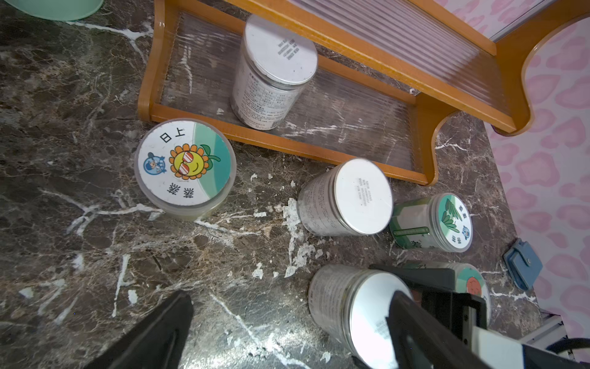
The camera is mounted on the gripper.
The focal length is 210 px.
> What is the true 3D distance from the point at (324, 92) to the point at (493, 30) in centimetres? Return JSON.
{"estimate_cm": 60.8}
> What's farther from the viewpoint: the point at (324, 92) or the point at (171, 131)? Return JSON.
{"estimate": "point at (324, 92)"}
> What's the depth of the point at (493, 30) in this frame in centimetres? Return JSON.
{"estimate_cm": 58.1}
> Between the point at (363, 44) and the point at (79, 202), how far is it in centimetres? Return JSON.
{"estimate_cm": 32.5}
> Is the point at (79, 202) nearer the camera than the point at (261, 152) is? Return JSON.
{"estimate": true}
